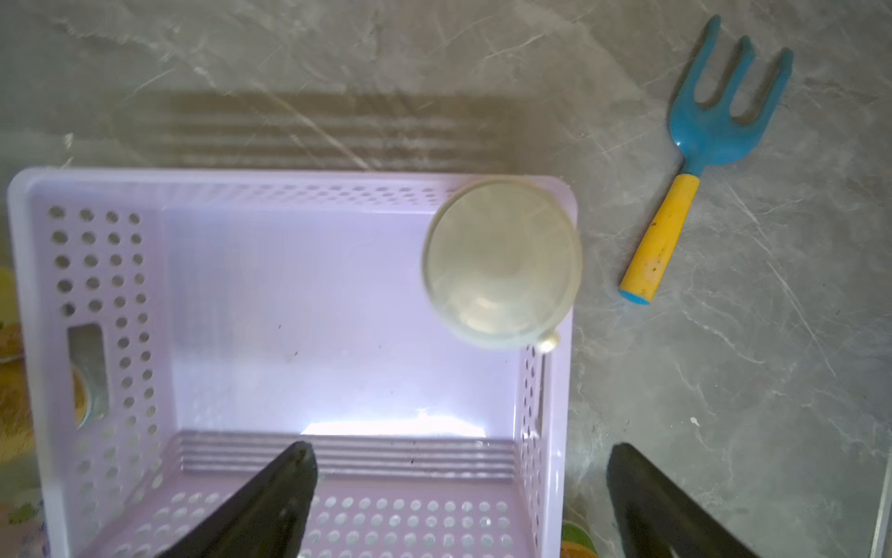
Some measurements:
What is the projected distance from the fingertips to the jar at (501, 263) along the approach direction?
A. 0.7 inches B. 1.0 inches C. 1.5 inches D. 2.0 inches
D

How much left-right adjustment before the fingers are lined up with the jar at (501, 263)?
right by 0.7 inches

